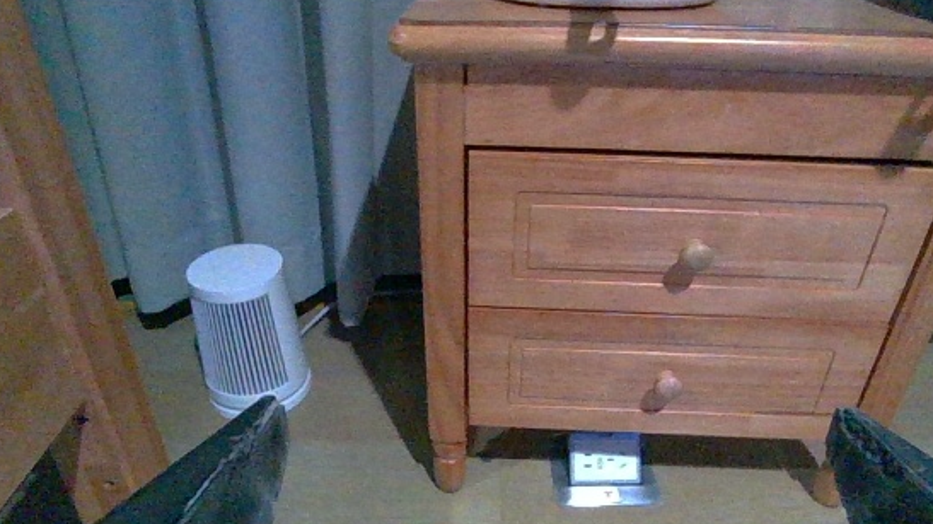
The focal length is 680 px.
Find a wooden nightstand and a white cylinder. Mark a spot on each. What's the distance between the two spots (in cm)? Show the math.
Wooden nightstand: at (703, 219), depth ≈ 55.6 cm
White cylinder: at (244, 313), depth ≈ 77.5 cm
Difference in the image plane ≈ 46.4 cm
Depth difference = 77.5 − 55.6 = 21.9 cm
Total distance = √(difference in the image plane² + depth difference²) = √(46.4² + 21.9²) = 51.3 cm
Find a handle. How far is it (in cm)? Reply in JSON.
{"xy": [695, 256], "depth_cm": 56.9}
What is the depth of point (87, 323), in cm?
48.1
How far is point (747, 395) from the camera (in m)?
0.653
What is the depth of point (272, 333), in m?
0.808
